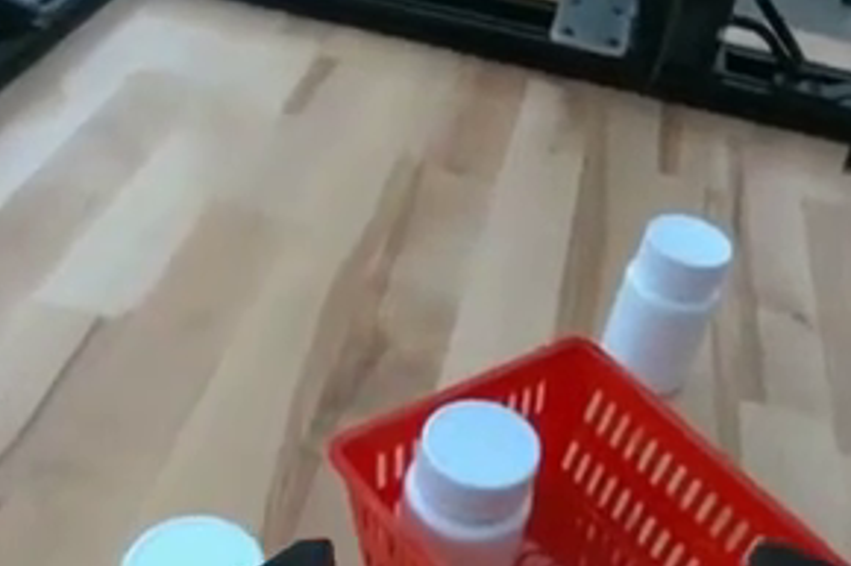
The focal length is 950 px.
Suppose a calibration error shifted a marker from the bottle at pixel (682, 259) to the cap at pixel (482, 450). In which direction is the shift, right or left?
Answer: Left
Seen from the camera, does reaching the bottle at pixel (682, 259) from its right put the hand between the cap at pixel (482, 450) and the bottle at pixel (682, 259)?
Answer: No
